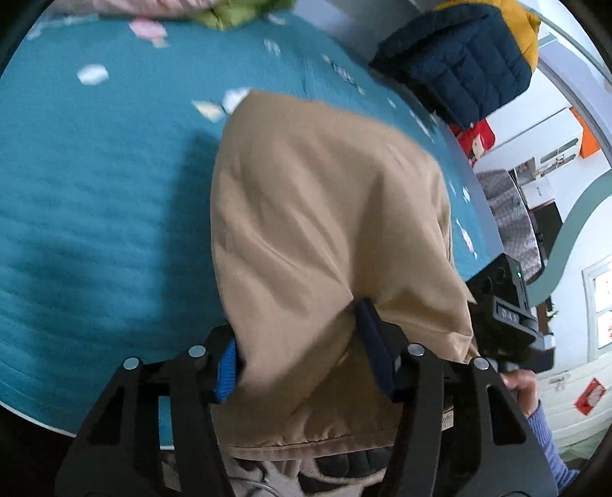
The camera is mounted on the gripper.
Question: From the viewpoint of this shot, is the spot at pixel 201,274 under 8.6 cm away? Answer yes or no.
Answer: no

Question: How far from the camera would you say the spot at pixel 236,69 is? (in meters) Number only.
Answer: 0.276

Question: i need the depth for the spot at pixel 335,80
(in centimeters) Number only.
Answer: 47.2

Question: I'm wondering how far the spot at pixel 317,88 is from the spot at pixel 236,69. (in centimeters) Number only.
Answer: 18.0

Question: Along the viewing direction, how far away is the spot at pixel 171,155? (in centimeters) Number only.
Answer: 17.8

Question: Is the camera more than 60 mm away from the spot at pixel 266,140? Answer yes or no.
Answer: yes

